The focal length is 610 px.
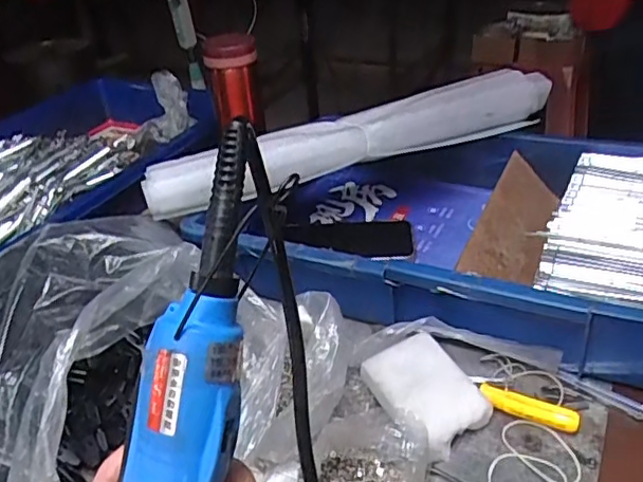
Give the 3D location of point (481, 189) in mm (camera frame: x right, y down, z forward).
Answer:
(177, -57, 679)

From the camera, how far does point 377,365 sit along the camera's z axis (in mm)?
447

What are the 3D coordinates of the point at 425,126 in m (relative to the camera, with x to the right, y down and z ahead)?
(0.102, -0.112, 0.600)

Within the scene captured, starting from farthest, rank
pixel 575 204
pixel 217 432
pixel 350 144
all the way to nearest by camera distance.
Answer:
pixel 350 144 > pixel 575 204 > pixel 217 432

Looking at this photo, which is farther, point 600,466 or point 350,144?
point 350,144

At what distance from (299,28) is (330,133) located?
1.339m

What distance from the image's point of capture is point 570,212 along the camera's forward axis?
522 mm

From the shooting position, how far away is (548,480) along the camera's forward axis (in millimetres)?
390

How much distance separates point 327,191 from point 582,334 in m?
0.365

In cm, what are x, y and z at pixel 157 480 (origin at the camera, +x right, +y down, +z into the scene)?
(-6.1, 8.9, 22.9)

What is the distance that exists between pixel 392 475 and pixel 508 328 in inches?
5.27

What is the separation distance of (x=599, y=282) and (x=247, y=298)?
0.833ft

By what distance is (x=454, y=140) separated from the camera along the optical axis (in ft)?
2.073

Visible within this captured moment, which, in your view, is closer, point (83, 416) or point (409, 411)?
point (409, 411)

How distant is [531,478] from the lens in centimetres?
39.4

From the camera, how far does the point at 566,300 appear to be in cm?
41.7

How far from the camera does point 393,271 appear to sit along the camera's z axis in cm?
46.9

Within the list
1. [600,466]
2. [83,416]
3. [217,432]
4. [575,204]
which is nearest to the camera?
[217,432]

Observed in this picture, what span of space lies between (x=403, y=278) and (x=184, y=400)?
0.885 feet

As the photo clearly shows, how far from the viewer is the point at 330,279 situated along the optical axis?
499 mm

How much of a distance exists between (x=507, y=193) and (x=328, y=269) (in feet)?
0.660

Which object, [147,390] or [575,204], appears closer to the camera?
[147,390]

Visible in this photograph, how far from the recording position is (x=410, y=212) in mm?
664
